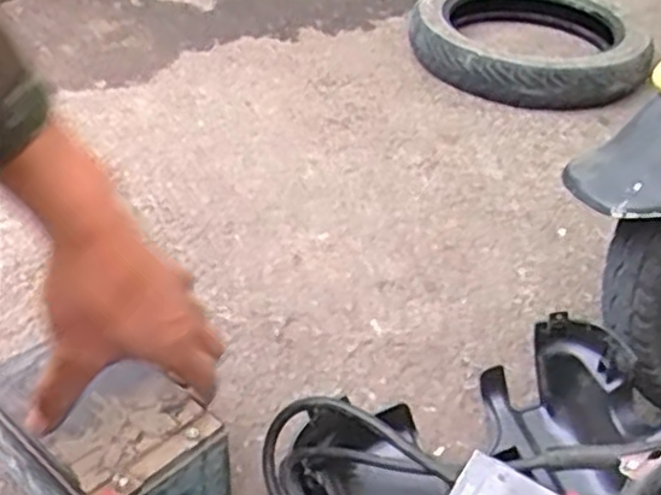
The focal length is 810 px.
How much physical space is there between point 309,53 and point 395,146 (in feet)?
0.832

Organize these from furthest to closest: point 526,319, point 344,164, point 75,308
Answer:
point 344,164, point 526,319, point 75,308

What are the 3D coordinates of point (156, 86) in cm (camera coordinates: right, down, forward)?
(-23.1, -21.5, 109.0)

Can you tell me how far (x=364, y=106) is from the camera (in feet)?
3.553

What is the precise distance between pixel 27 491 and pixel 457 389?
13.71 inches

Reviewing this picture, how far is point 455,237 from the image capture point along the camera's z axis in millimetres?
863

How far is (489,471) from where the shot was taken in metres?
0.468

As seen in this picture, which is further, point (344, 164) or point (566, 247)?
point (344, 164)

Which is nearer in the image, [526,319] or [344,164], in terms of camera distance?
[526,319]

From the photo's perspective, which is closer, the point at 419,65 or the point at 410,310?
the point at 410,310

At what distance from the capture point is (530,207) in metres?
0.927

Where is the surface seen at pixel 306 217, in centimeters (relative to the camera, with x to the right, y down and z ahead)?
(-2.5, -3.3, 88.1)

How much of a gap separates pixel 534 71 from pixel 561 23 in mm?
262

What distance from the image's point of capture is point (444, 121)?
3.482ft

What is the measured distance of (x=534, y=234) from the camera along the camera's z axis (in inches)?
34.56

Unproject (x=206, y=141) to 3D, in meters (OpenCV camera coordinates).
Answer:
(-0.149, -0.129, 0.993)

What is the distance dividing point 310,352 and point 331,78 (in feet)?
1.660

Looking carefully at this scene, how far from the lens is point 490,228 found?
2.906ft

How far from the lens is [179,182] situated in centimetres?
92.1

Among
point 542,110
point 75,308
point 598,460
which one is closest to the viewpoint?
point 75,308

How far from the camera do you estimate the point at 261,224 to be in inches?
34.81

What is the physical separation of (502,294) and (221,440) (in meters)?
0.370

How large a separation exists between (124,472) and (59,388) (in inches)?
2.94
